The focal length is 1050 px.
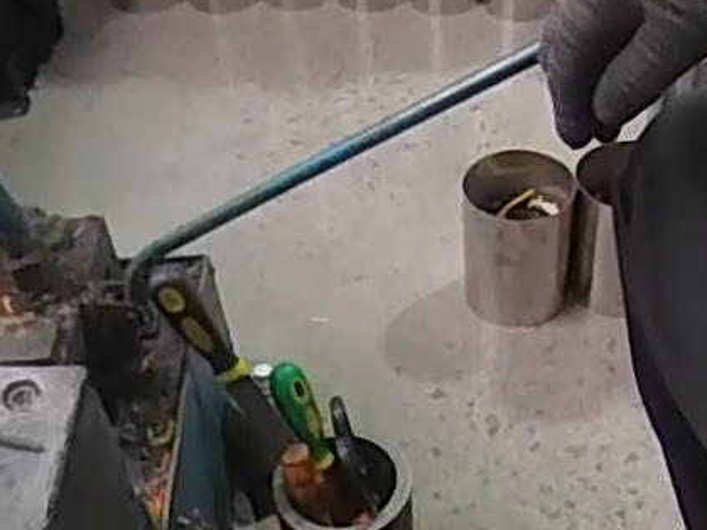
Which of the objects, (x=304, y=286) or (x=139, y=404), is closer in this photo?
(x=139, y=404)

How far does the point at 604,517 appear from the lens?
976 millimetres

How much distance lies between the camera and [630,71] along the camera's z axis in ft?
1.587

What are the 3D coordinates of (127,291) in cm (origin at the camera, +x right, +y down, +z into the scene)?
(-15.5, 1.9, 74.3)

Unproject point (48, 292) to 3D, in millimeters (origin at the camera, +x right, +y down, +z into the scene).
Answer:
(-209, 20, 750)

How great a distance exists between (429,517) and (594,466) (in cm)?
17.4

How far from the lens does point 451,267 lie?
1248 mm

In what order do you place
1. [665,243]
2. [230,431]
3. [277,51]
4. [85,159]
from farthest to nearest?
[277,51] → [85,159] → [230,431] → [665,243]

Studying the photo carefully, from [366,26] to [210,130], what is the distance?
34.4 cm

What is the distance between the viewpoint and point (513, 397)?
1.098 meters

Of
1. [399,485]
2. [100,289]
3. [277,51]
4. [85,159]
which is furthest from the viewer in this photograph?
[277,51]

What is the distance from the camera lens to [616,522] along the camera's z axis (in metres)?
0.969

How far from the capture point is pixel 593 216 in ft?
3.659

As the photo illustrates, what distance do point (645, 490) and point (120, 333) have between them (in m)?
0.527

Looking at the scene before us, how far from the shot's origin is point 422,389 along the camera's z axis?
1.118 m

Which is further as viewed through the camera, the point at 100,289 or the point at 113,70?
the point at 113,70

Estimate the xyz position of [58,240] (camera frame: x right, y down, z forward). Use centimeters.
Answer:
(-21.5, -1.7, 79.9)

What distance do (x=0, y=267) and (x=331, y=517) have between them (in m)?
0.321

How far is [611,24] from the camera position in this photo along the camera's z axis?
0.482 meters

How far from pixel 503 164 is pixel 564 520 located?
1.327 ft

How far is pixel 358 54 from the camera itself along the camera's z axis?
5.328ft

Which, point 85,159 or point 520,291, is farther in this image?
point 85,159

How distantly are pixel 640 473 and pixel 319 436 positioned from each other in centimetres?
34.6
